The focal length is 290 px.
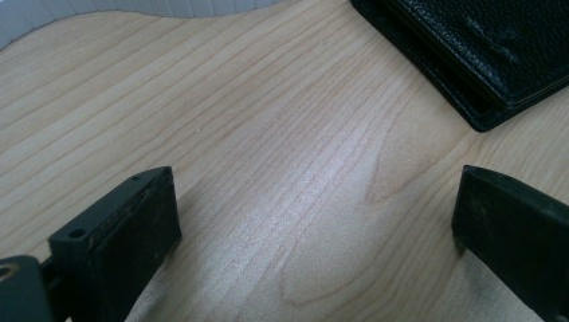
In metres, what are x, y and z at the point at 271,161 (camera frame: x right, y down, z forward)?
(-0.005, 0.000, 0.107)

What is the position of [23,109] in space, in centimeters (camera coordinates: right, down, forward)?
(-10.7, -2.1, 11.8)

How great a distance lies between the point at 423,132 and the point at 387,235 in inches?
1.75

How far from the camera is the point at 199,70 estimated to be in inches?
5.01

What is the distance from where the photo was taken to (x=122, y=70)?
0.418ft

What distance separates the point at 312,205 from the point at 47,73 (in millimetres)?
129

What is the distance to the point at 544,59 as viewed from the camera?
0.355ft

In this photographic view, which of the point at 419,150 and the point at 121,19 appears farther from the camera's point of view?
the point at 121,19

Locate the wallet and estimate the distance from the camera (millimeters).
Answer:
[483, 46], 110 millimeters

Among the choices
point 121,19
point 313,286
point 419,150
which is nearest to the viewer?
point 313,286

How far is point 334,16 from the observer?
0.143 m

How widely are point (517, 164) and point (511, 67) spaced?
35mm

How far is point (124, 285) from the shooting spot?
0.062 m

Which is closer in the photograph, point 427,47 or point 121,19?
point 427,47

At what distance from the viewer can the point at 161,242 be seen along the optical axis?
0.251 feet

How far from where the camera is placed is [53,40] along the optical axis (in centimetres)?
13.6

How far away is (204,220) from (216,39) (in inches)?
3.39

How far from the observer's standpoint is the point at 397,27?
129 mm
